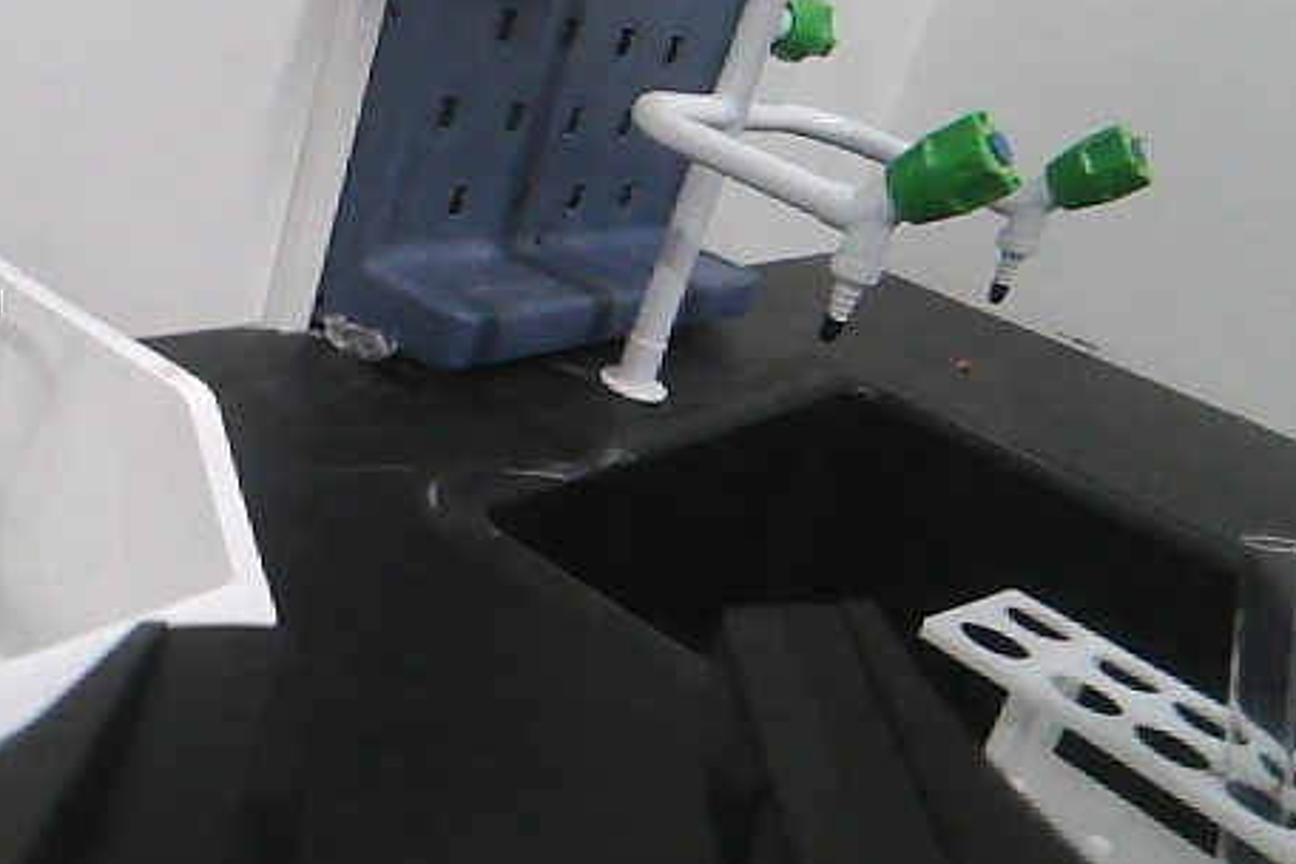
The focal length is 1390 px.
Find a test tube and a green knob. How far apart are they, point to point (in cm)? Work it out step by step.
Test tube: pixel (1274, 561), depth ≈ 43.1 cm
Green knob: pixel (959, 169), depth ≈ 62.6 cm
Offset in the image plane ≈ 14.9 cm
Depth offset = 62.6 − 43.1 = 19.5 cm
Total distance = √(offset in the image plane² + depth offset²) = √(14.9² + 19.5²) = 24.5 cm
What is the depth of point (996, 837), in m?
0.087
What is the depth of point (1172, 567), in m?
0.942
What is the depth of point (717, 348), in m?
1.030
